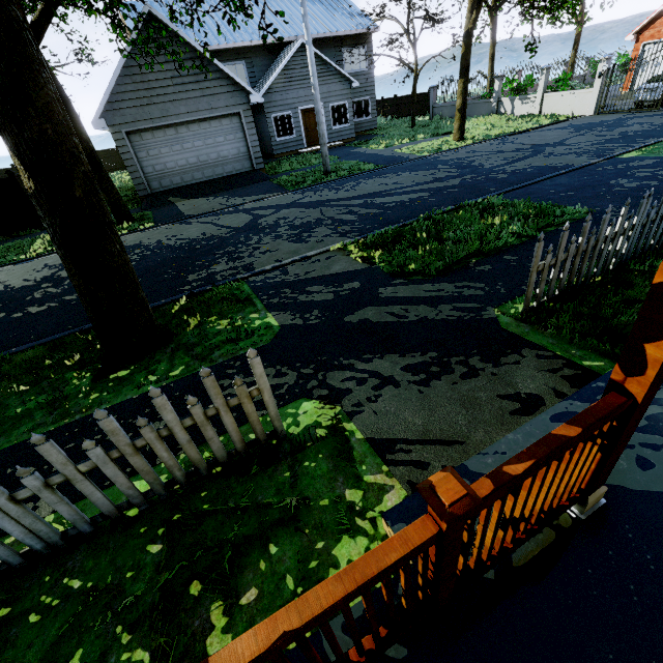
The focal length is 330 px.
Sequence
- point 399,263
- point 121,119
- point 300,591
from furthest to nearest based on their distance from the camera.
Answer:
1. point 121,119
2. point 399,263
3. point 300,591

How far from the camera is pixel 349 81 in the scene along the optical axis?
21328 mm

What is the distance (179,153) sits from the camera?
15.1m

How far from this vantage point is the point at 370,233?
8.12 m

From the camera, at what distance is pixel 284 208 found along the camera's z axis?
37.1 ft

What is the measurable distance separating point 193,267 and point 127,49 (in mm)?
11159

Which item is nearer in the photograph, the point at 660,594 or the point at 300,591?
the point at 660,594

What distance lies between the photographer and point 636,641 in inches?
57.7

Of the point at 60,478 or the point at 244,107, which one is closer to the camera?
the point at 60,478

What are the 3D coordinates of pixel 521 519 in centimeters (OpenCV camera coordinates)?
(89, 88, 156)

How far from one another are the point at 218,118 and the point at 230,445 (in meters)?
16.6

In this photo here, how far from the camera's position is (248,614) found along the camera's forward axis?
2.09m

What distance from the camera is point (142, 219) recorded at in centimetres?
1256

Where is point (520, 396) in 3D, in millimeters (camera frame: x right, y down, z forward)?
(1809, 620, 3172)

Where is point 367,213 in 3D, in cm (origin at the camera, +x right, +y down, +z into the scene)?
(101, -334, 941)

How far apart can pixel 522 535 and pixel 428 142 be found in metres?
20.5

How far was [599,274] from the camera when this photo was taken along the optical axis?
15.0 feet

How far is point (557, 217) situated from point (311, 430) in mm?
6703

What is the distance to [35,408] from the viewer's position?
424 cm

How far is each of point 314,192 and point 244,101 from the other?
6.58 metres

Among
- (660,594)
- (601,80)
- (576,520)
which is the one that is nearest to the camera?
(660,594)

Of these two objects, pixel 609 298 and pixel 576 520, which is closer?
pixel 576 520

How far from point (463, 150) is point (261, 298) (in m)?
14.3
